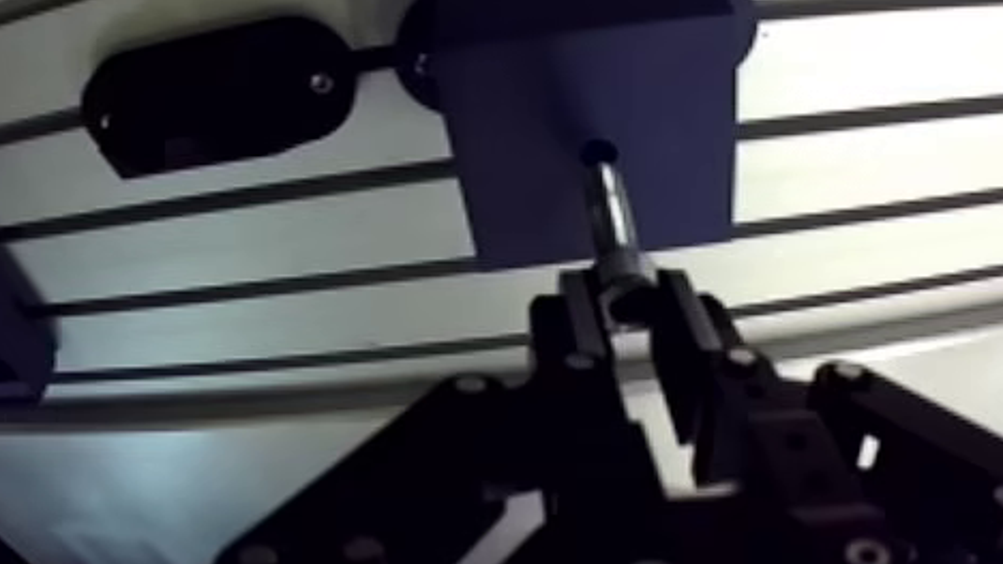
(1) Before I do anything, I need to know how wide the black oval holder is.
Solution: It's about 0.05 m across.
